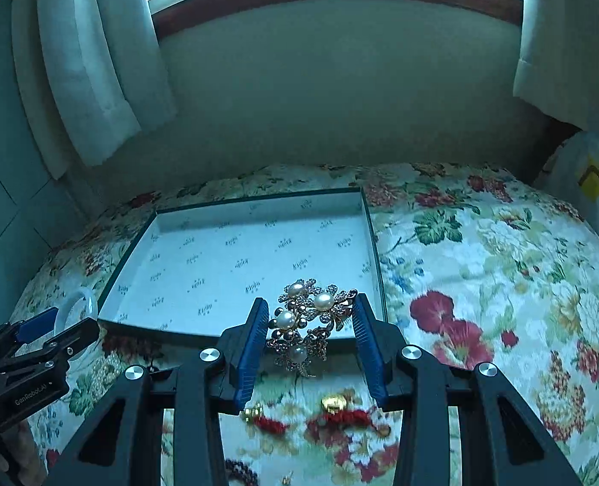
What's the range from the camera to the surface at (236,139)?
That's 21.2 inches.
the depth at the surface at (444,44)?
Approximately 13.8 inches.
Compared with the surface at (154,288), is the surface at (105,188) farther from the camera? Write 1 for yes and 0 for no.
1
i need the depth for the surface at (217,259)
About 12.9 inches from the camera.
